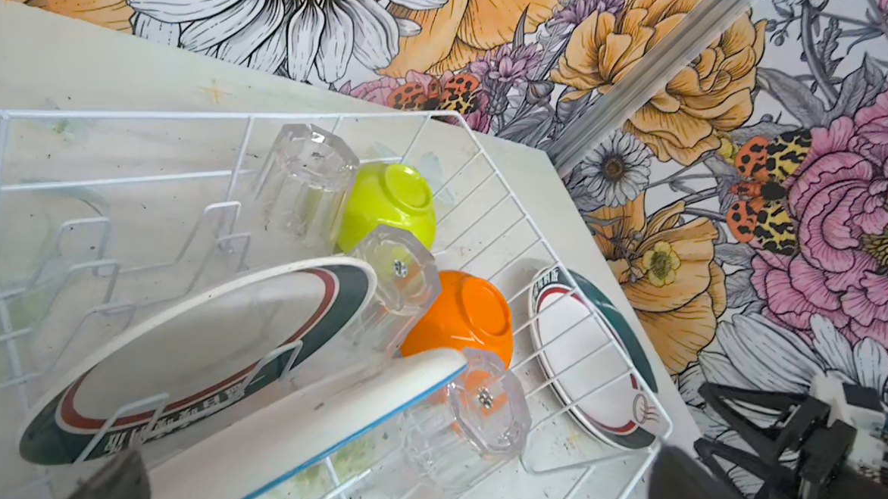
For someone facing the lens head-on, which arm, left or right, would have to reach across their body to touch the dish rack at pixel (23,228)?
left

Someone directly behind the camera, looking where it looks, wants to face the dish rack at pixel (23,228). Should they turn right or left?
left

